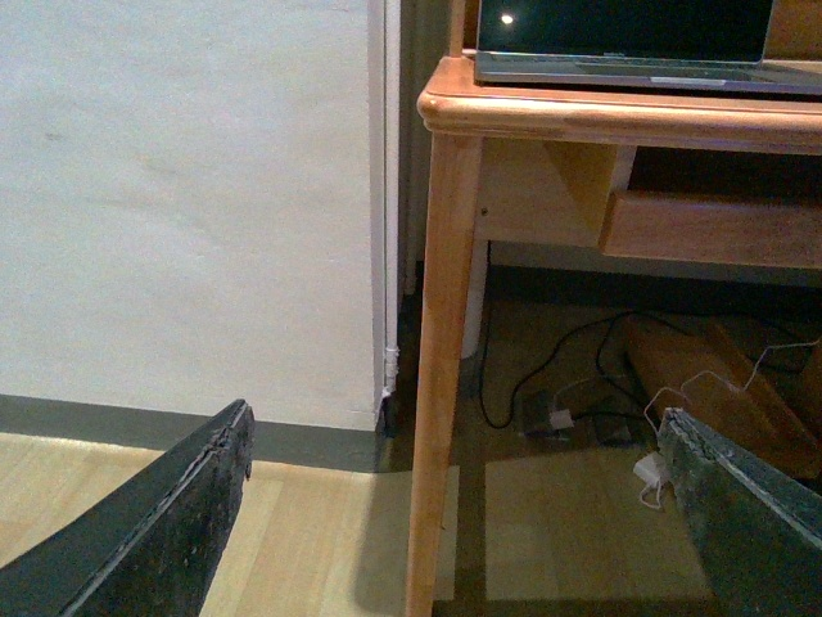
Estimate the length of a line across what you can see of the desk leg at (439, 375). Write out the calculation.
True size: about 3.7 cm
Endpoints: (419, 374), (457, 377)
Apparent size = sqrt((457 - 419)^2 + (377 - 374)^2) = 38 px
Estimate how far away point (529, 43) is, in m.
0.556
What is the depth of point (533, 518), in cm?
95.0
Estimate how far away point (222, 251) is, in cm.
77.0
